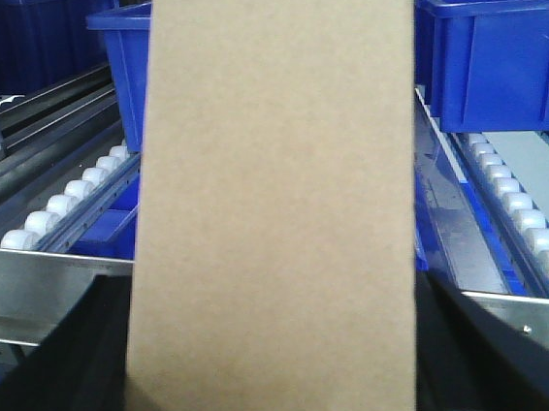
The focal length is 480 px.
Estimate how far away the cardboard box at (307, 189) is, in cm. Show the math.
Physical size ≈ 4.8 cm
Edges: (141, 189), (412, 189)
Size in the image = 412 − 141 = 271 px
Distance from the camera = focal length × physical size / size in the image = 480 × 4.8 / 271 = 8.5 cm
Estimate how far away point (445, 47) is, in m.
0.619
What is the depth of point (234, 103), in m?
0.087
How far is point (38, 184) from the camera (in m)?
0.563
